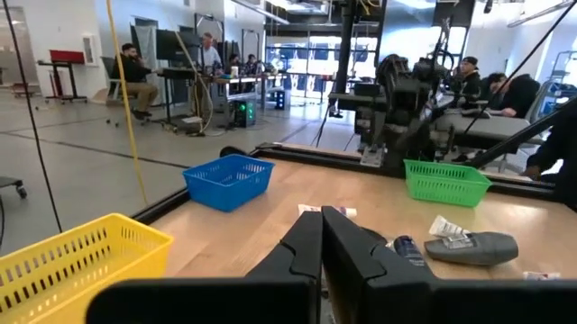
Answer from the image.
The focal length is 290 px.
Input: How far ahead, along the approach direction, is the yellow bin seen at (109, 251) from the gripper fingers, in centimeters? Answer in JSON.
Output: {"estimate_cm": 21.2}
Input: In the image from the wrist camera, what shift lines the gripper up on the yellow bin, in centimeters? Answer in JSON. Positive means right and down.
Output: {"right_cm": -24.2, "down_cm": 17.4}
